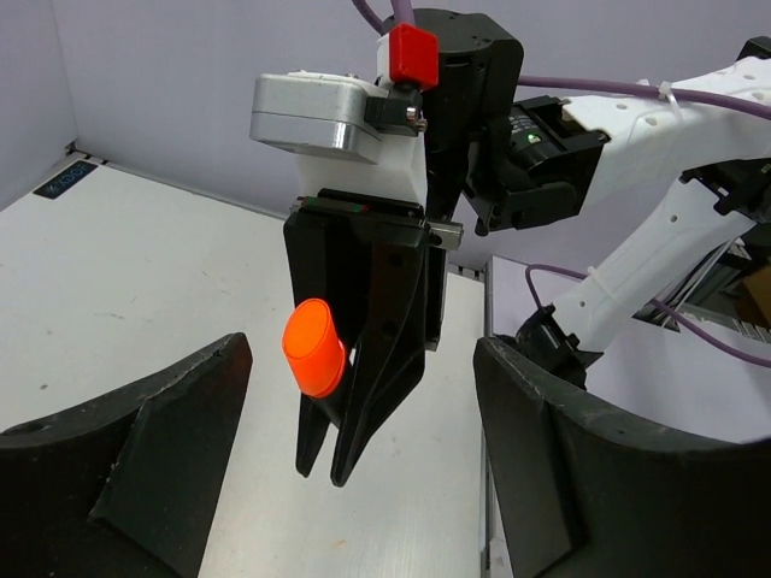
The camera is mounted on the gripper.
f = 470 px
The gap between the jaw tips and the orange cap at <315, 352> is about 24 millimeters.
